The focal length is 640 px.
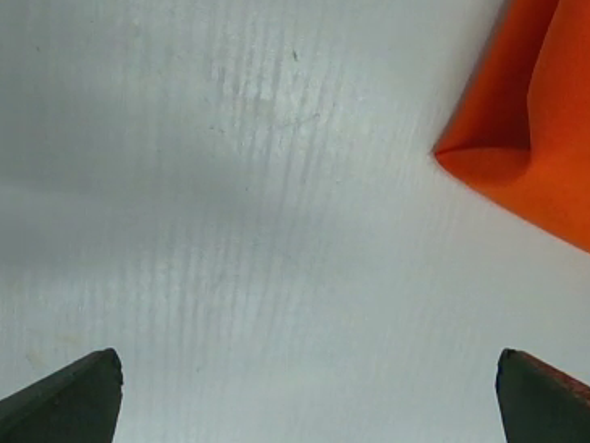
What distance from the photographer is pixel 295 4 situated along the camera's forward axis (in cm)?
17.9

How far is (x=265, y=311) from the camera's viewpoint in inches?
7.96

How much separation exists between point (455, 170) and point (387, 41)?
0.046 m

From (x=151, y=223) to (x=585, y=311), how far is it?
177 millimetres

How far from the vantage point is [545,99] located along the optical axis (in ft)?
0.632

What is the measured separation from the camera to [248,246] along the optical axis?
19.4 centimetres

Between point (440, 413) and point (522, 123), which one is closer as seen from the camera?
point (522, 123)

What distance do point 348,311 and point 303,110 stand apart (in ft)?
0.224

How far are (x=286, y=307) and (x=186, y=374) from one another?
38 millimetres

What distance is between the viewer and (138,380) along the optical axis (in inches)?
7.63

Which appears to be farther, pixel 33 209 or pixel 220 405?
pixel 220 405

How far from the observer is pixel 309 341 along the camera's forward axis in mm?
211

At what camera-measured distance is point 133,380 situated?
7.61 inches

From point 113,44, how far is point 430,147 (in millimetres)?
100

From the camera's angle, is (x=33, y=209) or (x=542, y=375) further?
(x=33, y=209)

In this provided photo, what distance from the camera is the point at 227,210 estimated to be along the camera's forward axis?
0.619 feet

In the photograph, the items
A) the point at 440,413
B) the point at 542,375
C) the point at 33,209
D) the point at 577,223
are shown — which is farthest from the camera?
the point at 440,413

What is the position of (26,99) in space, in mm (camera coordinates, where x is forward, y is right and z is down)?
(163, -67, -30)

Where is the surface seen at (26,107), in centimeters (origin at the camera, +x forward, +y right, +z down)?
(16.4, -6.7, -2.8)

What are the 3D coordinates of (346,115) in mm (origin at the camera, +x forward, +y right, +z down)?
(193, 16, -31)

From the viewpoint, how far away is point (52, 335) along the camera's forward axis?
7.13 inches

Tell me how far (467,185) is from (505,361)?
0.256 feet

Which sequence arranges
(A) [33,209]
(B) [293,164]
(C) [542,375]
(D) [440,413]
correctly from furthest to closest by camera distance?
(D) [440,413] → (B) [293,164] → (A) [33,209] → (C) [542,375]
